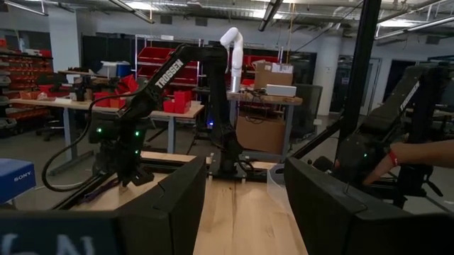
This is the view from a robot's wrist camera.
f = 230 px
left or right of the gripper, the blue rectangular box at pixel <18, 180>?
Left, as far as I can tell.
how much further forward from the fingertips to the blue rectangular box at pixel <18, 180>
Roughly 0.18 metres ahead of the tips.
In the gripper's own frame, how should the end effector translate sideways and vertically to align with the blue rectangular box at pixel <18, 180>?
You'd move 0.31 metres to the left and 0.12 metres down.
